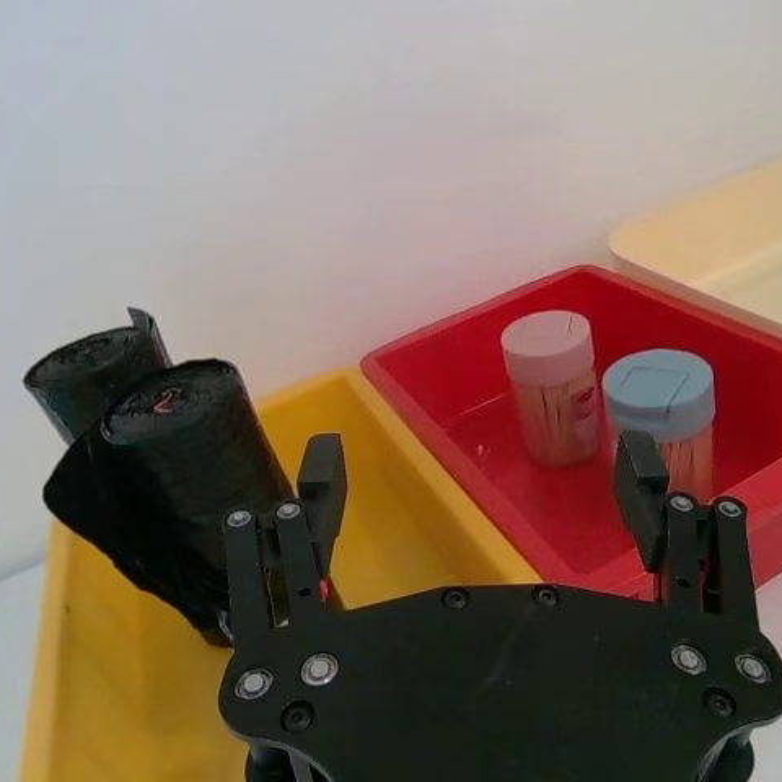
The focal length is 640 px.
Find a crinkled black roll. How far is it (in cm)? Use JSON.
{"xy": [93, 369], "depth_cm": 23.7}
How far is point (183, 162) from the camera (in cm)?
36.2
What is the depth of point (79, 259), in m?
0.354
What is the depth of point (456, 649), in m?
0.107
